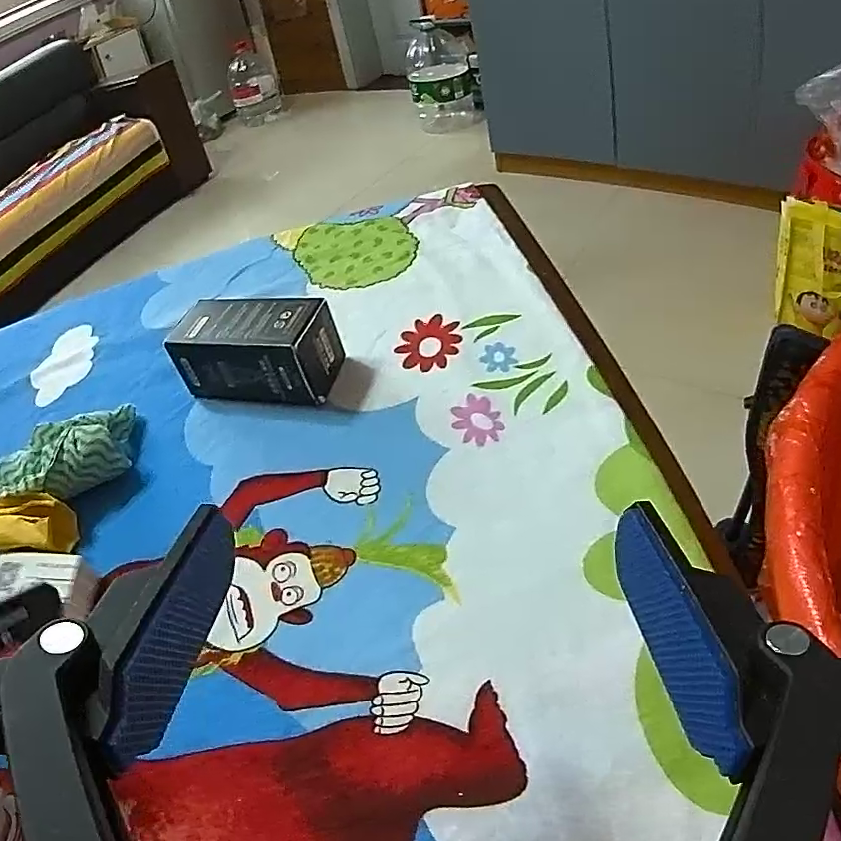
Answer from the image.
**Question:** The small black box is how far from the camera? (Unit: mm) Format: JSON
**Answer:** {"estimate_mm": 284}

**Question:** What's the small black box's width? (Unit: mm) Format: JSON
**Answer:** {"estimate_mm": 52}

